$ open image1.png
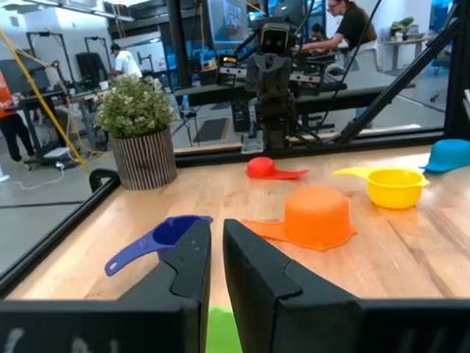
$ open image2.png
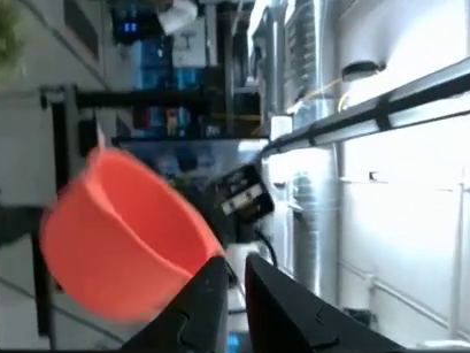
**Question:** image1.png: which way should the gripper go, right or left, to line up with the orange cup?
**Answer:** right

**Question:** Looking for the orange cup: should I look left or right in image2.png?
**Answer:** left

